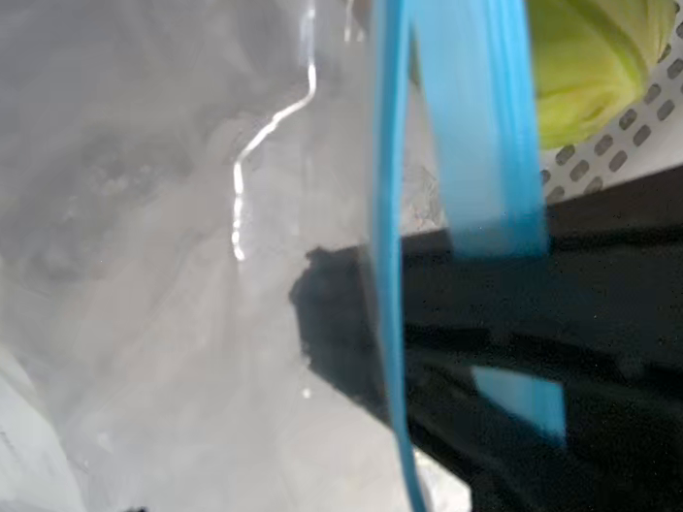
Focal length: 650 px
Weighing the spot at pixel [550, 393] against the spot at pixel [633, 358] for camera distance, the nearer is the spot at pixel [633, 358].
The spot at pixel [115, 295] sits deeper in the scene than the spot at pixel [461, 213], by 20.4 cm.
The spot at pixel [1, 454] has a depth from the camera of 28.5 cm.
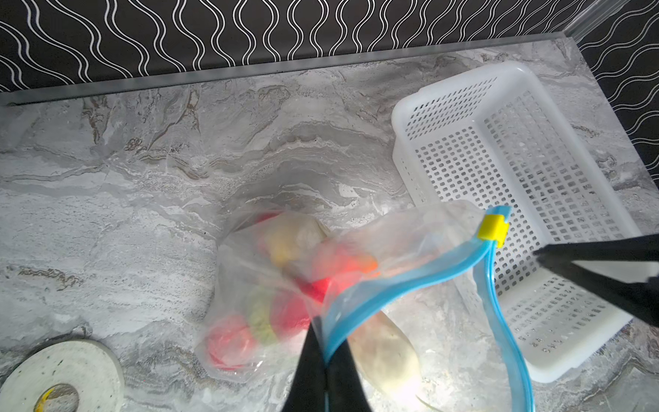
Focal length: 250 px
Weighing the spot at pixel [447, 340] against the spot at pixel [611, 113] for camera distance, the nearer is the spot at pixel [447, 340].
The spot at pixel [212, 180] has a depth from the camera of 36.8 cm.
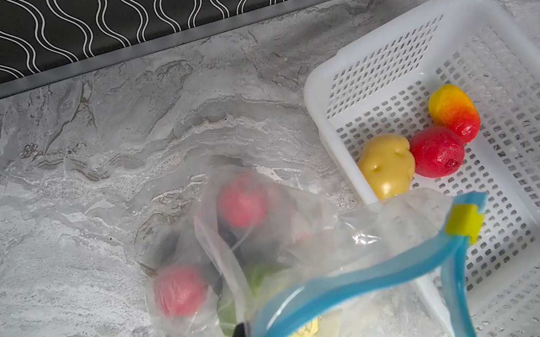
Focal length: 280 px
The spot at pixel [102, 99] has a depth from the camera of 39.0 cm.
